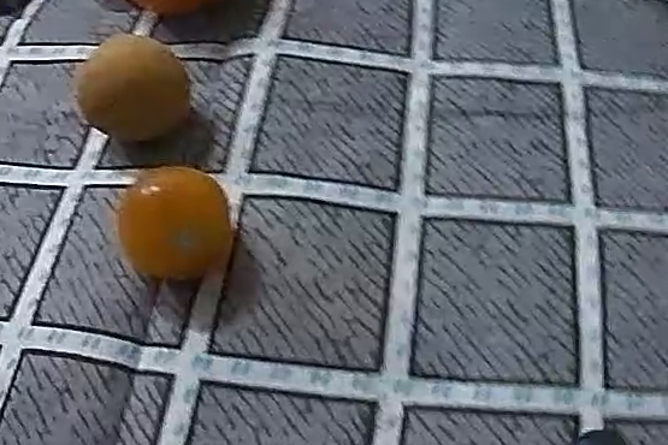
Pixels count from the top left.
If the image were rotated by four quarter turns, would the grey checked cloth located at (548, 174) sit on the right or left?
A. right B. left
A.
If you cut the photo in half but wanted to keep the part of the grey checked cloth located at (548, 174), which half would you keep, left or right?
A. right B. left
A.
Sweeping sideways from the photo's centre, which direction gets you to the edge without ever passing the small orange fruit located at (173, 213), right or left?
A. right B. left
A.
